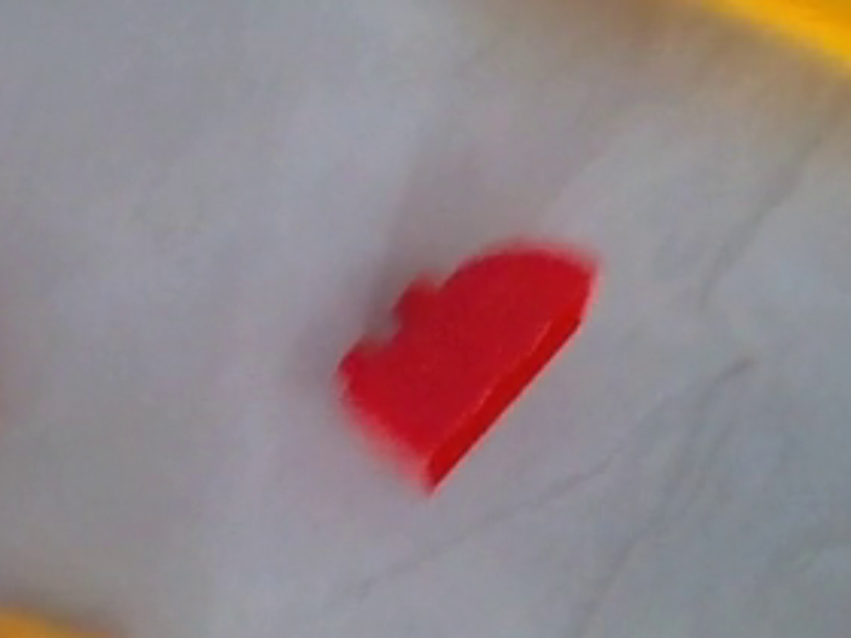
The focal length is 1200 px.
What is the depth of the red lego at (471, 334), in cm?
21.4
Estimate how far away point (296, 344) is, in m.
0.235
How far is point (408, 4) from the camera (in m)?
0.232
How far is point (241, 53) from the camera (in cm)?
22.5
